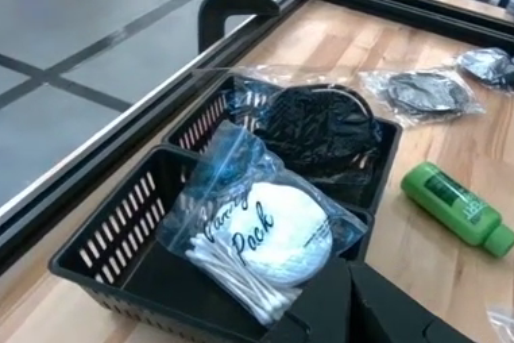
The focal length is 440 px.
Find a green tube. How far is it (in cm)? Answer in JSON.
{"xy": [447, 200], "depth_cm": 35.6}
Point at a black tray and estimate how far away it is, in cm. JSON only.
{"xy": [142, 281], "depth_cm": 29.0}
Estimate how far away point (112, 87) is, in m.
2.083
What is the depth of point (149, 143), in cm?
38.0
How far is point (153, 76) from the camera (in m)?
2.194
